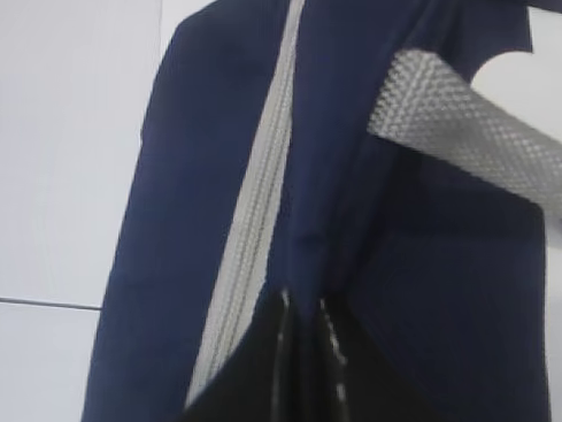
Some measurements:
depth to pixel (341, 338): 0.095 m
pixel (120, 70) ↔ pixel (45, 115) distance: 0.102 m
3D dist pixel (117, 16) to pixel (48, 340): 0.342 m
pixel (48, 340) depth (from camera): 0.512 m
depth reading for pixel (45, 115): 0.536 m
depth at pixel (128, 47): 0.616 m
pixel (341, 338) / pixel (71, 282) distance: 0.483 m
